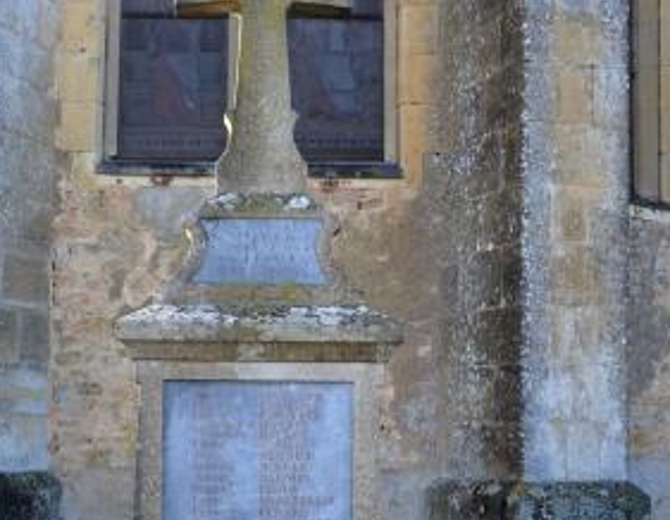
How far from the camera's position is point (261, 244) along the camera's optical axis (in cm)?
504

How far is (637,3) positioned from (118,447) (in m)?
5.43

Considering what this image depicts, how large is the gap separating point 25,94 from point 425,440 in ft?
12.0

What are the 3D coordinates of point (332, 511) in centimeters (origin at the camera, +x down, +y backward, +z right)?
(88, -478, -1)

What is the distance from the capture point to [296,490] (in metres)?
4.78

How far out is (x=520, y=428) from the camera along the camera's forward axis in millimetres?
8765

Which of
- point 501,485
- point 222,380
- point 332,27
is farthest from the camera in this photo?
point 332,27

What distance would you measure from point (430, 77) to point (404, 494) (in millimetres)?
2997

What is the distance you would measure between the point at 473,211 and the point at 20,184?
3064 millimetres

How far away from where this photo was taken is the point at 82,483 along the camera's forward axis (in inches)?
380

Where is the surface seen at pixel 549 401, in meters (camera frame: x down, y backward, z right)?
(0.91, -8.83, 1.38)

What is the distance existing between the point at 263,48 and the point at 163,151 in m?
4.83

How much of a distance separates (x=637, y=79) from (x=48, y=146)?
15.5 ft

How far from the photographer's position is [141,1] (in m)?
10.2

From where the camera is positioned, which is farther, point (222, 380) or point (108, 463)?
point (108, 463)

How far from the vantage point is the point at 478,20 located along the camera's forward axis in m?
9.56

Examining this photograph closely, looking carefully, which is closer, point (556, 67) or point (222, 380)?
point (222, 380)

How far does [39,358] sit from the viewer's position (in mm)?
9470

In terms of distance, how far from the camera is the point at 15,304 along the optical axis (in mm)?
9271

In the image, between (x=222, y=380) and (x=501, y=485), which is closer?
(x=222, y=380)

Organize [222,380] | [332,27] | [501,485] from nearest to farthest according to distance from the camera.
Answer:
[222,380] → [501,485] → [332,27]

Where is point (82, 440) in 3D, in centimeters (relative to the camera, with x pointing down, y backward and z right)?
(127, -965, -178)

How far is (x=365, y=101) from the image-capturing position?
10315mm
